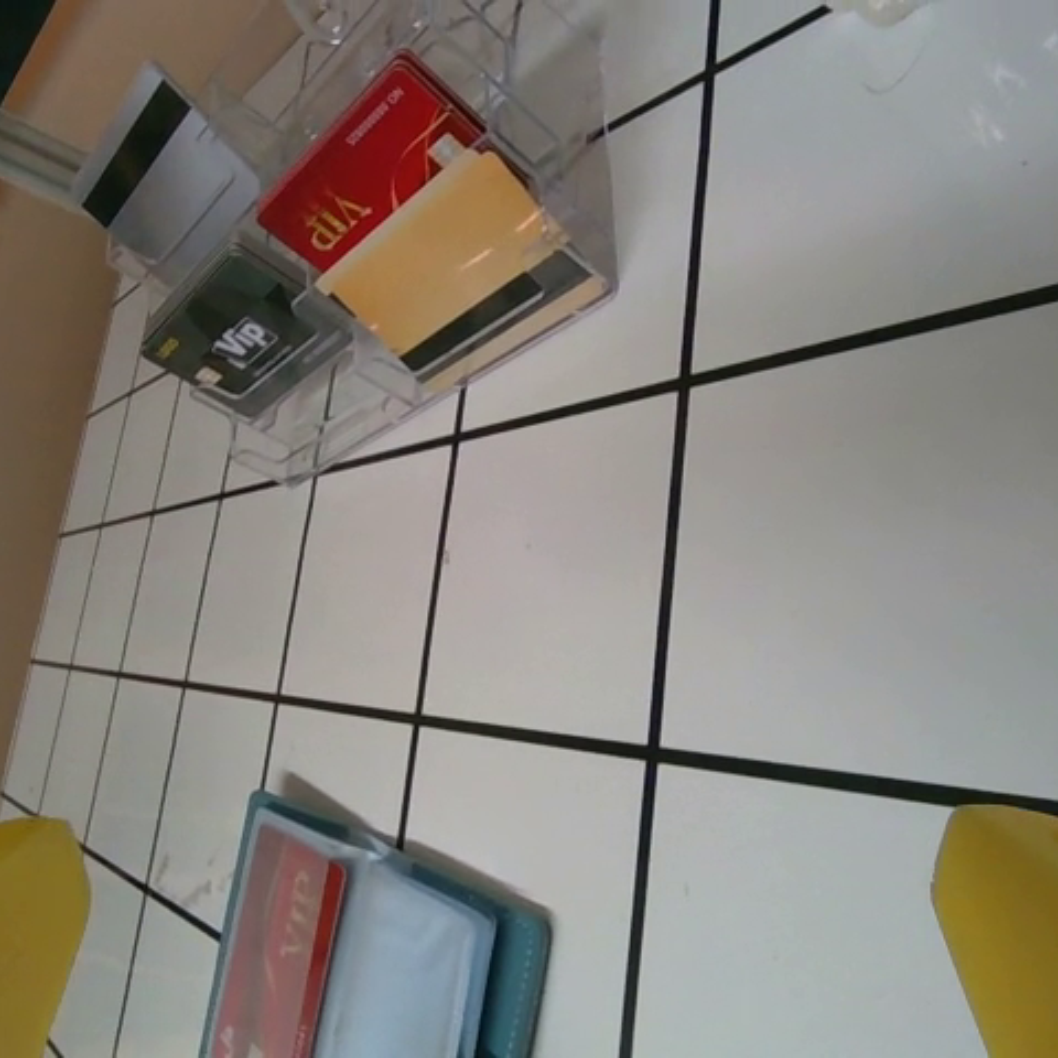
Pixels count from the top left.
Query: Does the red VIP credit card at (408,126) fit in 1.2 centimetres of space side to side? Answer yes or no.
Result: no
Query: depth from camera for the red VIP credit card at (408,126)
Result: approx. 26 centimetres
